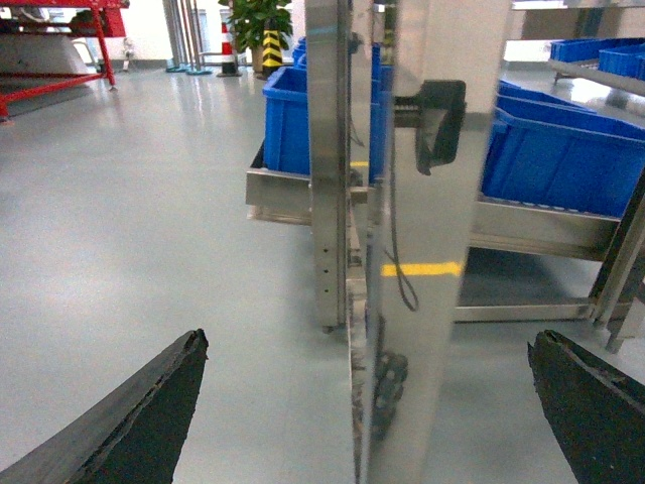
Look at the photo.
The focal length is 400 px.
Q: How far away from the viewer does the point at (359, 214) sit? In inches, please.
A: 27.7in
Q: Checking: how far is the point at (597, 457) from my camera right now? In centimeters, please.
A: 7.8cm
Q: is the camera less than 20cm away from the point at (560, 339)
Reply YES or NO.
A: YES
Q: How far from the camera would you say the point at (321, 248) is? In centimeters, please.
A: 79.8cm
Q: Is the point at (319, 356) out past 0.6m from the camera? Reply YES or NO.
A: YES
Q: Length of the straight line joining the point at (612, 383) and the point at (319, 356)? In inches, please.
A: 32.0in
